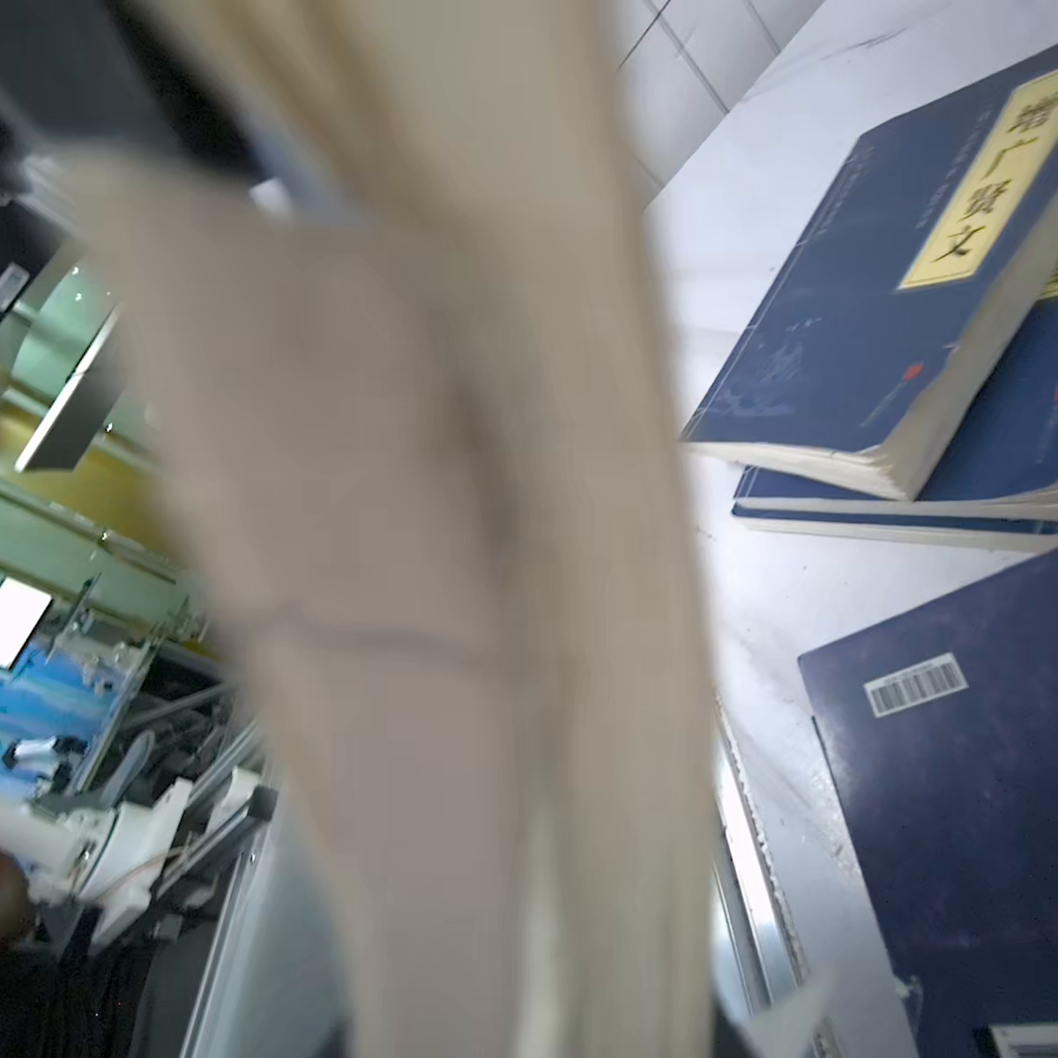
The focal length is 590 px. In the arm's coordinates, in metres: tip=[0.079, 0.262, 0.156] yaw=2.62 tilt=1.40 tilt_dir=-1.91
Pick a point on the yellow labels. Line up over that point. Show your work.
Yellow labels: pixel (994, 183)
Going straight down, the gripper lands at: (916, 1030)
Offset right in the picture ≈ 0.156 m
Offset up in the picture ≈ 0.216 m
Picture right, in the arm's axes = (cos(yaw), sin(yaw)) = (cos(2.62), sin(2.62)) = (-0.867, 0.498)
Picture up, in the arm's axes = (-sin(yaw), cos(yaw)) = (-0.498, -0.867)
Move = offset right * picture right + offset up * picture up = 0.156 * (-0.867, 0.498) + 0.216 * (-0.498, -0.867) = (-0.243, -0.110) m
Goal = tip + move = (0.079, 0.262) + (-0.243, -0.110) = (-0.164, 0.152) m
Length of the move = sqrt((-0.243)^2 + (-0.110)^2) = 0.267 m
Lined up already (within 0.02 m)? 0.267 >= 0.02, so no
